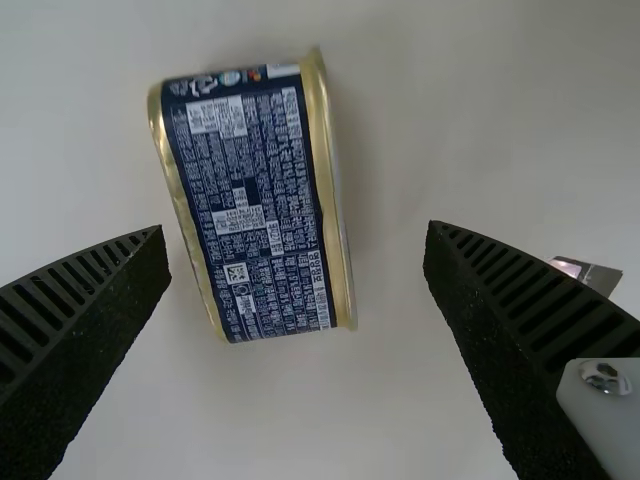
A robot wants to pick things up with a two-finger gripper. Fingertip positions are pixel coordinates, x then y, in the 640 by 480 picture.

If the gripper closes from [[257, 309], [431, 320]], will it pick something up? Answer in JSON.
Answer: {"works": false, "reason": "finger_hits_object"}

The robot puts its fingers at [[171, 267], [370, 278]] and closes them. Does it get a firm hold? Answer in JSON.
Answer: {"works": true}

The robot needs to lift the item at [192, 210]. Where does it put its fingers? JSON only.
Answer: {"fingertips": [[161, 222], [357, 185]]}

